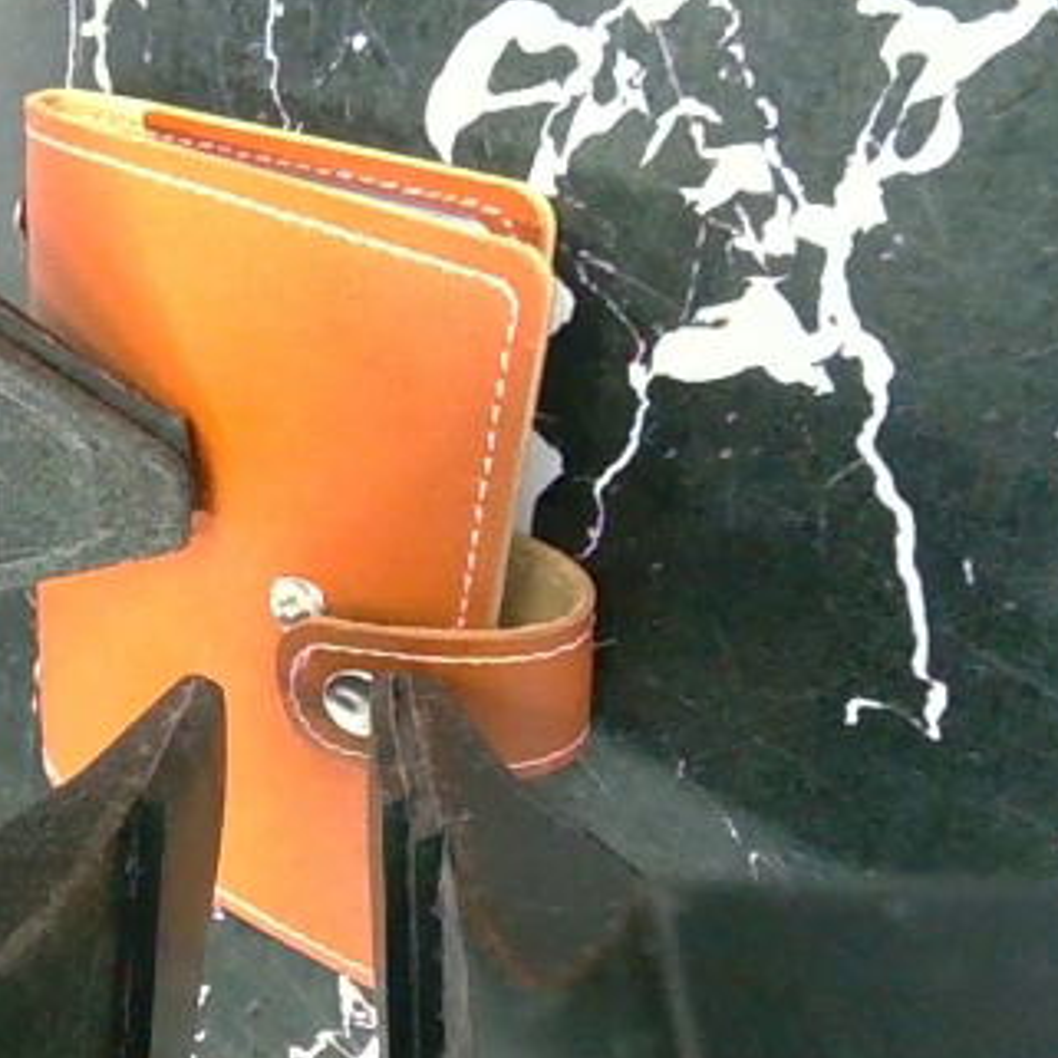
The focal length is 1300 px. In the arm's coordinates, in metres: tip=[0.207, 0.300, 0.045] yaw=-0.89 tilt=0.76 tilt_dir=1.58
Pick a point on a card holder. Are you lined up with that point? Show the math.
Card holder: at (331, 304)
Spot straight below the gripper: (327, 673)
Error right in the picture ≈ -0.002 m
Error up in the picture ≈ 0.043 m
Picture right, in the arm's axes = (cos(yaw), sin(yaw)) = (cos(-0.89), sin(-0.89)) = (0.629, -0.777)
Picture up, in the arm's axes = (-sin(yaw), cos(yaw)) = (0.777, 0.629)
Move = error right × picture right + error up × picture up = -0.002 × (0.629, -0.777) + 0.043 × (0.777, 0.629) = (0.032, 0.029) m
New position = tip + move = (0.207, 0.300) + (0.032, 0.029) = (0.239, 0.329) m
Length of the move = √(0.032² + 0.029²) = 0.043 m
Lined up (within 0.02 m)? 0.043 ≥ 0.02, so no
